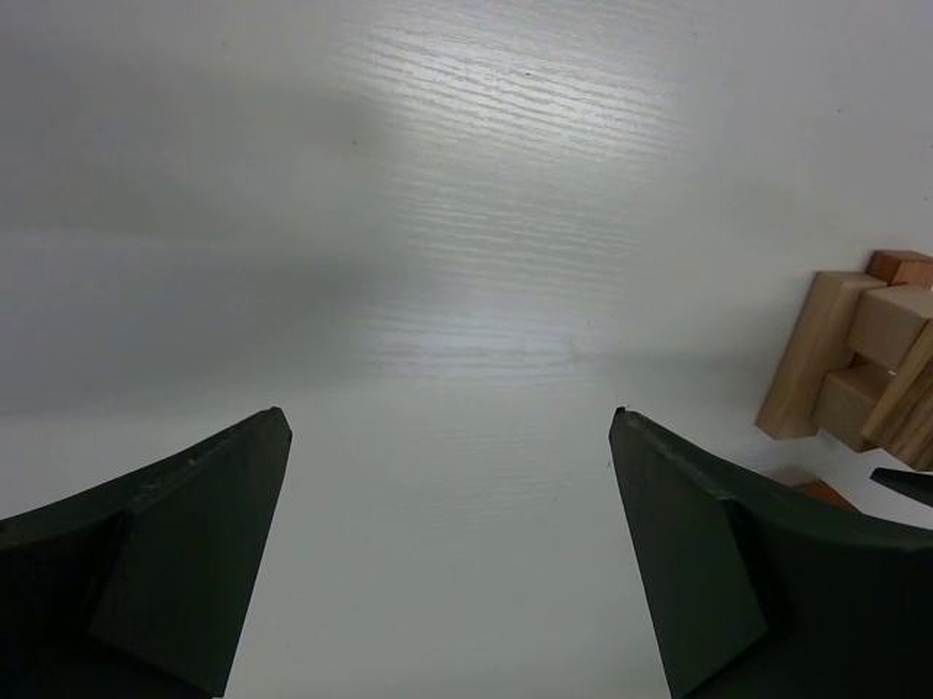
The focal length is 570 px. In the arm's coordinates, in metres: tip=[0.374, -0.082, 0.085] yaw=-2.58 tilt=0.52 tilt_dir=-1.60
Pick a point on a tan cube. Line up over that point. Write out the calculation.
Tan cube: at (892, 313)
Where the gripper would land: (391, 315)
Gap right in the picture ≈ 0.217 m
Gap up in the picture ≈ -0.015 m
Picture right, in the arm's axes = (cos(yaw), sin(yaw)) = (cos(-2.58), sin(-2.58)) = (-0.846, -0.533)
Picture up, in the arm's axes = (-sin(yaw), cos(yaw)) = (0.533, -0.846)
Move = gap right · picture right + gap up · picture up = 0.217 · (-0.846, -0.533) + (-0.015) · (0.533, -0.846) = (-0.192, -0.103) m
Target = tip + move = (0.374, -0.082) + (-0.192, -0.103) = (0.182, -0.185) m
Distance to move = √((-0.192)² + (-0.103)²) = 0.218 m
Already lined up (within 0.02 m)? 0.218 ≥ 0.02, so no
